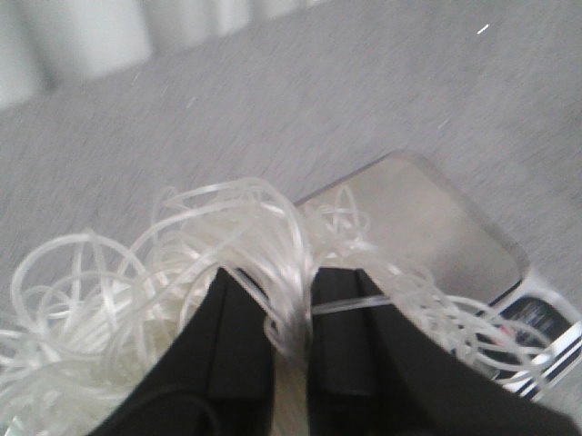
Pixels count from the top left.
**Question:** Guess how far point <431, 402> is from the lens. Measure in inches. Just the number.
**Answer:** 2.5

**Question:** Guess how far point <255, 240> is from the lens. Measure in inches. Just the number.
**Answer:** 5.3

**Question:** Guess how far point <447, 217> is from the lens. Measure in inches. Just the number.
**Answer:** 15.6

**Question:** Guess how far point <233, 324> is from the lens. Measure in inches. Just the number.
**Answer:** 3.5

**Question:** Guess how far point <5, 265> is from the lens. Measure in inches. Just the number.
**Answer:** 14.6

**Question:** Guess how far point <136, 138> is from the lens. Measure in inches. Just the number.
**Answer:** 18.5

